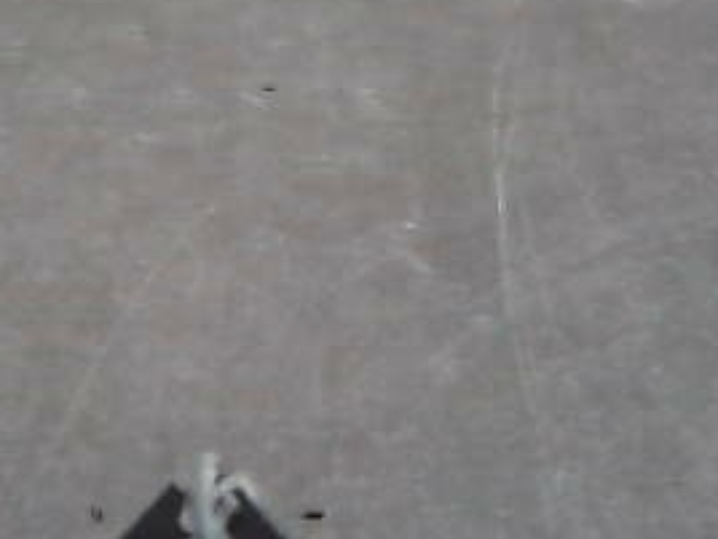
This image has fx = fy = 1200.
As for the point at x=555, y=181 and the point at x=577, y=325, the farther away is the point at x=555, y=181.
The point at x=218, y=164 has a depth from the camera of 17 inches.
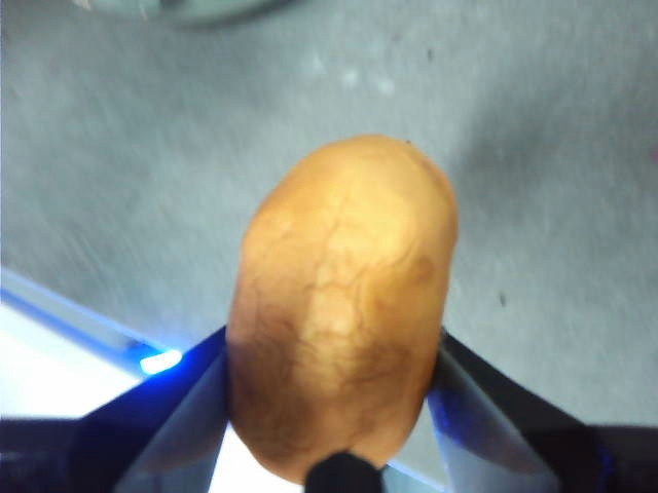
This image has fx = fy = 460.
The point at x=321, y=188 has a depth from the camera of 4 inches.
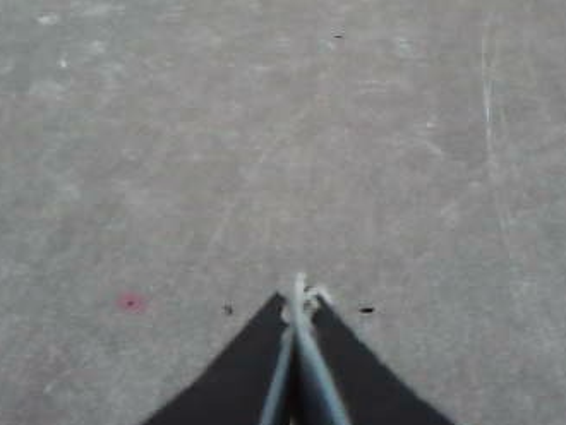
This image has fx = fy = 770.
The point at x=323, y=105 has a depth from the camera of 17 inches.
